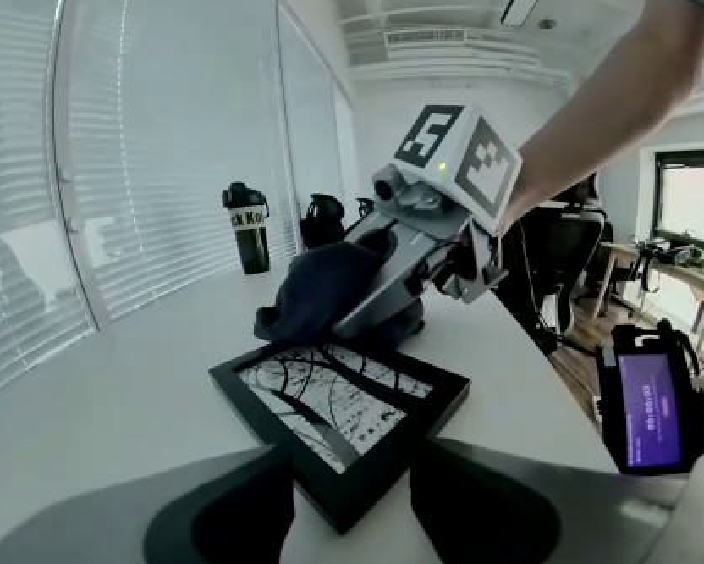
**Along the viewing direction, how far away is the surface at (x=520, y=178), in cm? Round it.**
It's about 19 cm away.

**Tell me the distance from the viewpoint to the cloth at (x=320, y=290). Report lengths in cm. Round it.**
Maybe 17 cm.

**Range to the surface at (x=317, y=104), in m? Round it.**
Depth: 1.65 m.

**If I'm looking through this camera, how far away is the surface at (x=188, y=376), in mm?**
It's about 190 mm away.

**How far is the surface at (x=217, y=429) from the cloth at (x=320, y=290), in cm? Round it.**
Close to 11 cm.

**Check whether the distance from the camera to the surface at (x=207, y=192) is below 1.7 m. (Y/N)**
Y.

